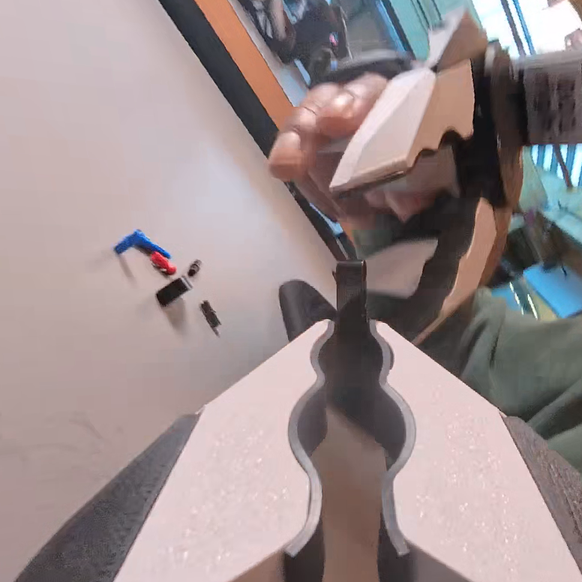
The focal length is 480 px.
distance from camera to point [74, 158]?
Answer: approximately 27.0 cm
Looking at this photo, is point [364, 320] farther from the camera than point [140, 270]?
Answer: no
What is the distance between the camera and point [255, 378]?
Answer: approximately 10.7 cm
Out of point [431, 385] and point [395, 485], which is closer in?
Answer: point [395, 485]
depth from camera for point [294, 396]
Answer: approximately 9.9 cm
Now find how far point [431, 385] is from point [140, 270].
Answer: approximately 19.2 cm
